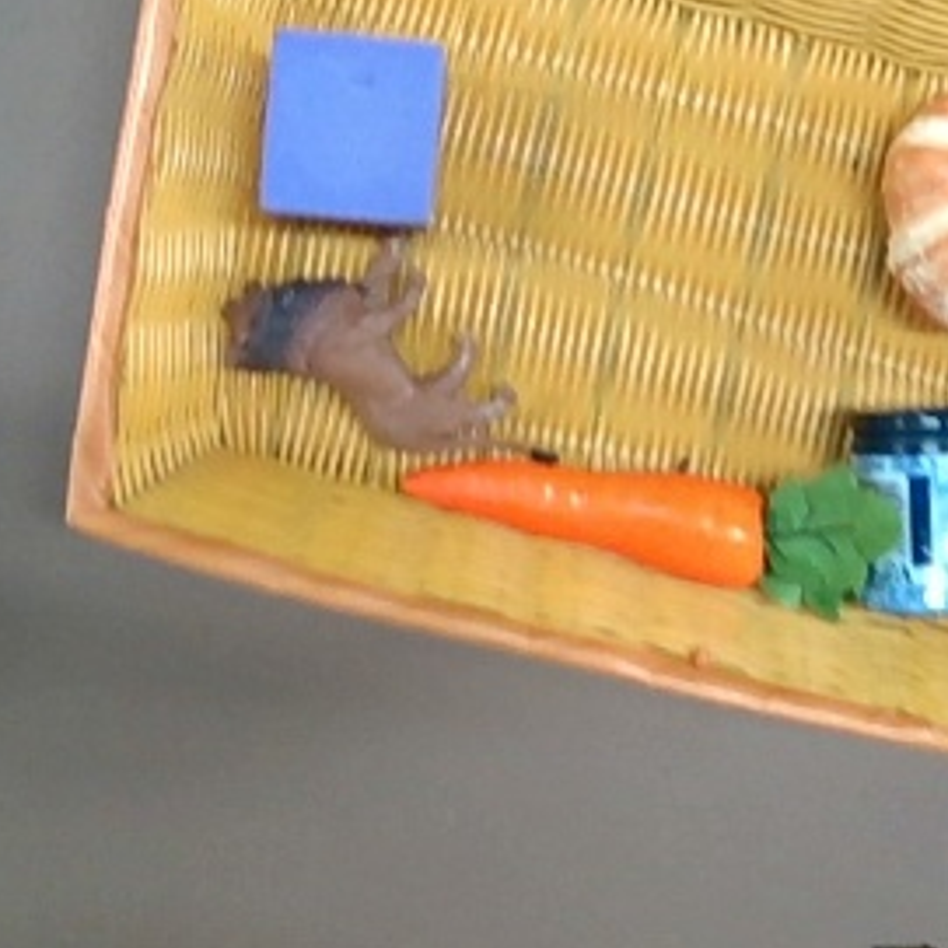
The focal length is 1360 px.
(1) Should a claim that the brown basket at (694, 36) takes up more space than the cube at (355, 106) be corrected?
Options: yes | no
Solution: no
(2) If only a small saucer is free to put one down on, which would fit on it less easily, the brown basket at (694, 36) or the cube at (355, 106)?
Options: the cube | the brown basket
Solution: the brown basket
(3) If the robot turns its camera a little to the right, does the brown basket at (694, 36) move toward the middle of the view?
Options: no | yes
Solution: yes
